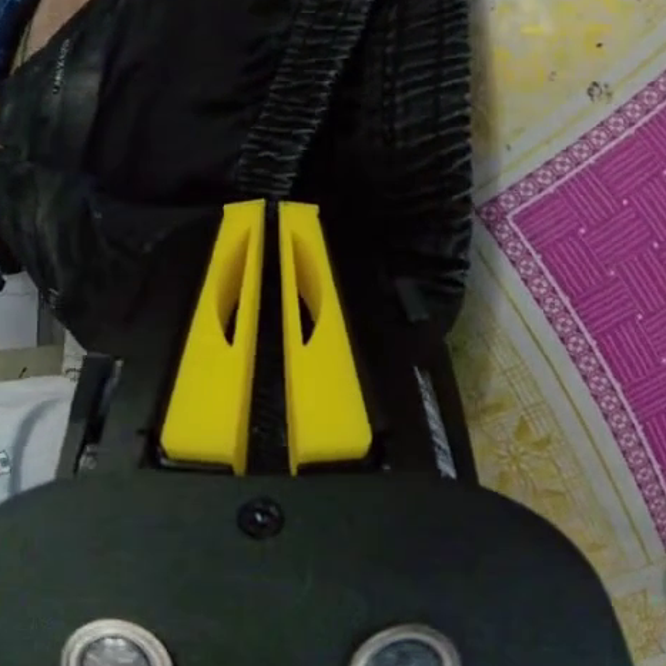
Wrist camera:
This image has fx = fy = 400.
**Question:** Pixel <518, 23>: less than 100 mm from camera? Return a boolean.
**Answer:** False

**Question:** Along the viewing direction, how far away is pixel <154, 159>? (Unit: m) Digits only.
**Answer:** 0.285

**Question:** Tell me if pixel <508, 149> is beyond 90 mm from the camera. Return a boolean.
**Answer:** True

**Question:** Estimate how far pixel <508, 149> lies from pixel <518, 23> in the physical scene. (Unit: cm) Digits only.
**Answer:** 6.3

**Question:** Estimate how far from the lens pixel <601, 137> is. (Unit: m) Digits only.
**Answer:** 0.140

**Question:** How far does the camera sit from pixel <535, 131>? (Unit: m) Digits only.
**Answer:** 0.156

